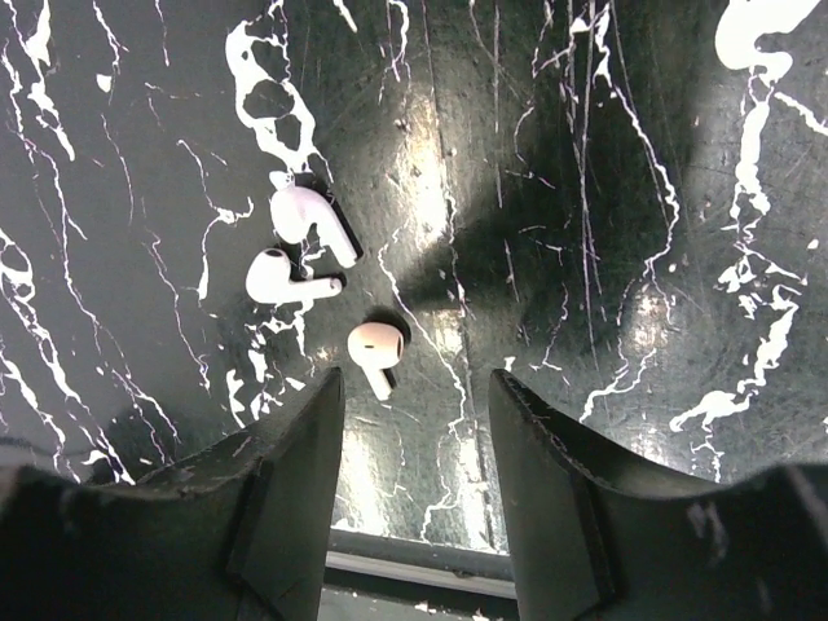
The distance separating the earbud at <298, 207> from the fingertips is 0.06 meters.
